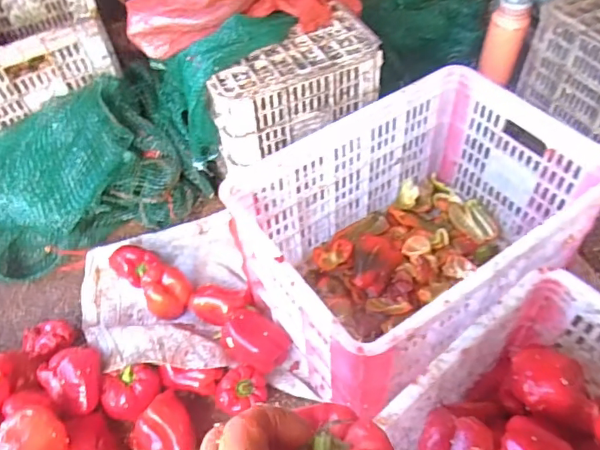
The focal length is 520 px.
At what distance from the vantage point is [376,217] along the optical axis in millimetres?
1064

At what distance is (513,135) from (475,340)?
44.3cm

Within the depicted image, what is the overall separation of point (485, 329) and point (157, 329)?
20.77 inches

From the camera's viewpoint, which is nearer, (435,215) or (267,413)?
(267,413)

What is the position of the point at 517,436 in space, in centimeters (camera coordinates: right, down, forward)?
(24.6, 23.9, 59.7)

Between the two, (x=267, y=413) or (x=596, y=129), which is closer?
(x=267, y=413)

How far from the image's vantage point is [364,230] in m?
1.041

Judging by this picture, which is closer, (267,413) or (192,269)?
(267,413)

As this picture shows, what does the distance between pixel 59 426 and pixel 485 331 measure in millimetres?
587

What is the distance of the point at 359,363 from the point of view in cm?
63.7

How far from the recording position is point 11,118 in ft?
3.741

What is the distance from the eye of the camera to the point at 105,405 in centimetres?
80.2

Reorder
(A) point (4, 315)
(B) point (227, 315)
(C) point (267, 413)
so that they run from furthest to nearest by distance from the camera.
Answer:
(A) point (4, 315) → (B) point (227, 315) → (C) point (267, 413)

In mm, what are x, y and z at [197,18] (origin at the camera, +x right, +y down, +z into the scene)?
(-196, -394, 998)

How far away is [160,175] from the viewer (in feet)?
3.596

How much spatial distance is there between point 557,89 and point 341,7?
0.490 metres

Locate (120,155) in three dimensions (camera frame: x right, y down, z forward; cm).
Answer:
(-36.5, -14.2, 106.1)

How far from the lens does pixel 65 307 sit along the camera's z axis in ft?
3.260

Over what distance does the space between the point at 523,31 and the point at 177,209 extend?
34.63 inches

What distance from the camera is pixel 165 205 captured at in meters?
1.094

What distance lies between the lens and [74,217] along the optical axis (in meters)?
1.005

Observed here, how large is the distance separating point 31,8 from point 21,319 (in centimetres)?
94.9

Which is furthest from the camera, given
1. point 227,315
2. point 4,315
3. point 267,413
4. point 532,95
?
point 532,95
